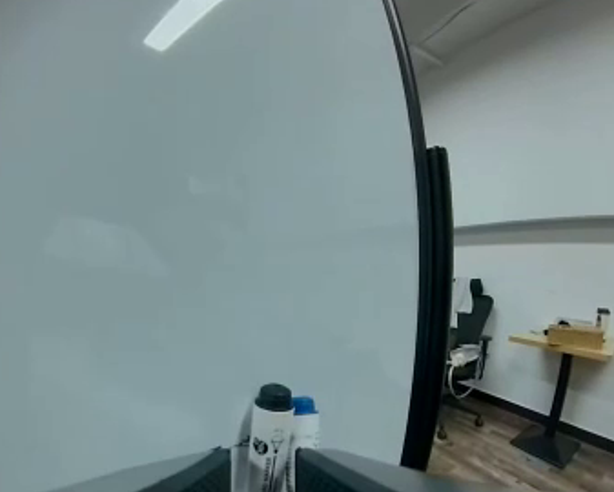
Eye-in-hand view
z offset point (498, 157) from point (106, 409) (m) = 2.142
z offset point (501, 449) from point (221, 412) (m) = 1.284
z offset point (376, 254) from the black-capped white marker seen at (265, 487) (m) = 0.098
